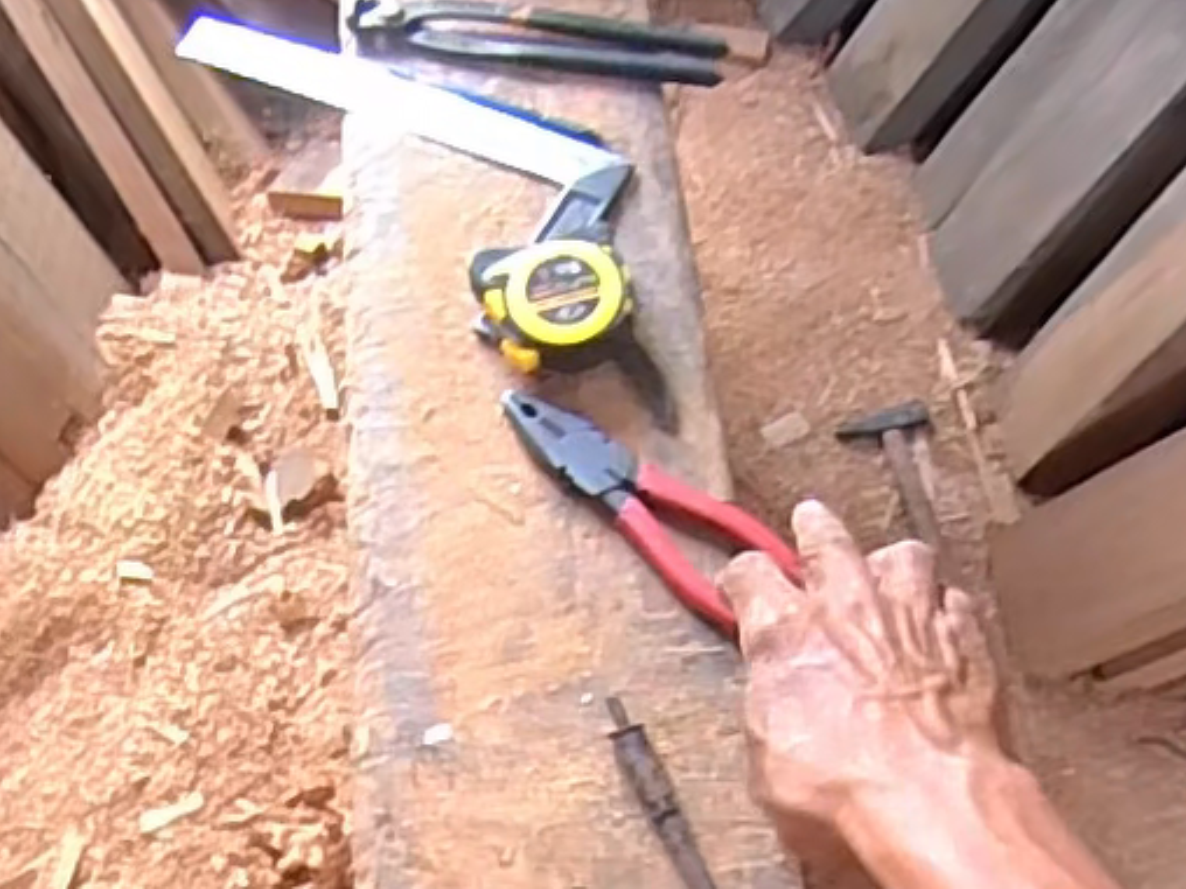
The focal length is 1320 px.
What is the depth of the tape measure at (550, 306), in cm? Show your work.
Edge pixels: (473, 294), (632, 294)
Physical size ~ 7.7 cm
Size in the image = 632 - 473 = 159 px
Distance = focal length * physical size / size in the image = 1320 * 7.7 / 159 = 63.9 cm
